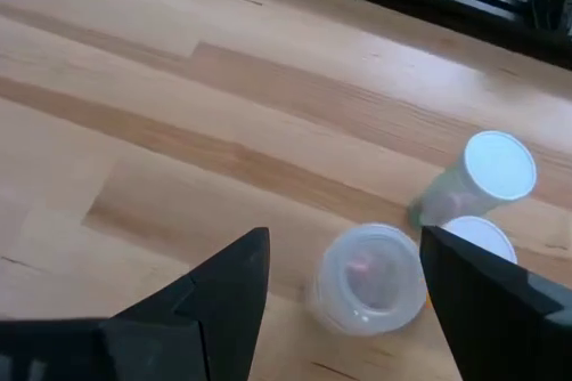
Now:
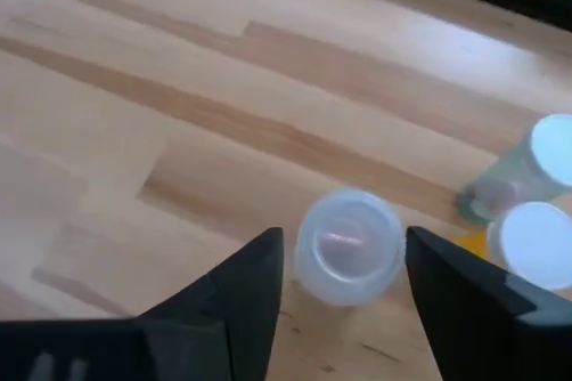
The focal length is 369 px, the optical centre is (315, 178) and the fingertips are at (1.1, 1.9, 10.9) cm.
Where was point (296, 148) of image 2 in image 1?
[247, 168]
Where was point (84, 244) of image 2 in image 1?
[22, 274]
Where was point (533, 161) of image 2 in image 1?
[467, 176]
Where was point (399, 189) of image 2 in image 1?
[350, 206]
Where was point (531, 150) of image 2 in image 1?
[465, 165]
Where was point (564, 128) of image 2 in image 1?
[494, 144]
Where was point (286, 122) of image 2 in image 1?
[237, 142]
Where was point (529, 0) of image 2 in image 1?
[469, 21]
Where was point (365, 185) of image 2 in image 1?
[315, 202]
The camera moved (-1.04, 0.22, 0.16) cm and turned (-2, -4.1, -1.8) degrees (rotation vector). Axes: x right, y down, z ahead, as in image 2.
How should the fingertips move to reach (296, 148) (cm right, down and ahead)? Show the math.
Match in image 1: (247, 168)
Lens distortion: small
Corrected for the turn = (247, 168) rotated by (2, 4.1, 1.8) degrees = (274, 154)
Parallax in x = 274 − 296 = -22 px
Pixels from centre = 274 − 315 = -41 px
Depth = (focal length × move right − pixels from centre × move ahead) ÷ parallax = (369 × (-1.04) − (-41) × 0.16) ÷ (-22) = (-383.76 − (-6.56)) ÷ (-22) = -377.2 ÷ (-22) = 17.1 cm
Right of the camera = (x − centre x) × depth ÷ focal length = (296 − 315) × 17.1 ÷ 369 = -0.9 cm
Down from the camera = (y − centre y) × depth ÷ focal length = (148 − 178) × 17.1 ÷ 369 = -1.4 cm
Offset = (right, down, depth) − fingertips = (-0.9, -1.4, 17.1) − (1.1, 1.9, 10.9) = (-2.0, -3.3, 6.2) cm
Between the fingers? no
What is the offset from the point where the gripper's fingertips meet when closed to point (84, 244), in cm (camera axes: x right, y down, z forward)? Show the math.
Match in image 1: (22, 274)
Lens distortion: small
Corrected for the turn = (22, 274) rotated by (2, 4.1, 1.8) degrees = (62, 248)
Parallax in x = 62 − 84 = -22 px
Pixels from centre = 62 − 315 = -253 px
Depth = (focal length × move right − pixels from centre × move ahead) ÷ parallax = (369 × (-1.04) − (-253) × 0.16) ÷ (-22) = (-383.76 − (-40.48)) ÷ (-22) = -343.28 ÷ (-22) = 15.6 cm
Right of the camera = (x − centre x) × depth ÷ focal length = (84 − 315) × 15.6 ÷ 369 = -9.8 cm
Down from the camera = (y − centre y) × depth ÷ focal length = (244 − 178) × 15.6 ÷ 369 = 2.8 cm
Offset = (right, down, depth) − fingertips = (-9.8, 2.8, 15.6) − (1.1, 1.9, 10.9) = (-10.9, 0.9, 4.7) cm
Between the fingers? no
